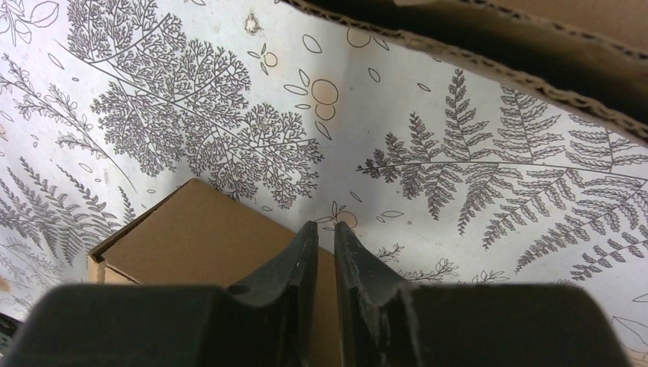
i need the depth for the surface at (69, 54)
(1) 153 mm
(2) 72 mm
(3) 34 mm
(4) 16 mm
(1)
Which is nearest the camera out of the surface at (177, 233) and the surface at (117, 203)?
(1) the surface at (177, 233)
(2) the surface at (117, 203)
(1)
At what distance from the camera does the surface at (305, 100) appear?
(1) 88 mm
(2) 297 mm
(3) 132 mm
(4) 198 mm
(3)
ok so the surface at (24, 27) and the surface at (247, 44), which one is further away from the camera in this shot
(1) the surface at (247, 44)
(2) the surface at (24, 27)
(2)
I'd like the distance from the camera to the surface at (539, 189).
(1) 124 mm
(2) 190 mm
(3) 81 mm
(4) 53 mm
(1)
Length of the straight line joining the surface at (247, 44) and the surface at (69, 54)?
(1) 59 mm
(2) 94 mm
(2)
